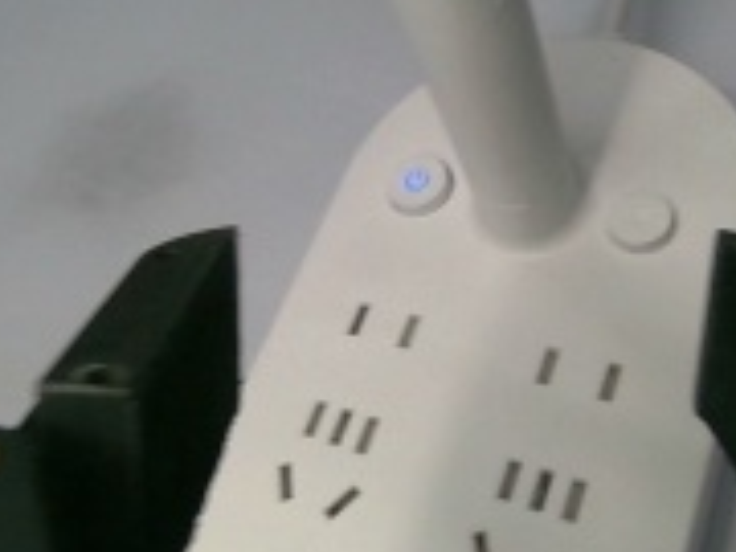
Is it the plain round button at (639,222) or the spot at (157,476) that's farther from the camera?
The plain round button at (639,222)
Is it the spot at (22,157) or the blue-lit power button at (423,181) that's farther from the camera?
The spot at (22,157)
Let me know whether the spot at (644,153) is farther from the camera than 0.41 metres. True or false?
False
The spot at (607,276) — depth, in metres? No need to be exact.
0.18 metres
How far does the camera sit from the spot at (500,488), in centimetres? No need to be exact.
17 centimetres
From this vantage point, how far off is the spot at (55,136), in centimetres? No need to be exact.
31 centimetres
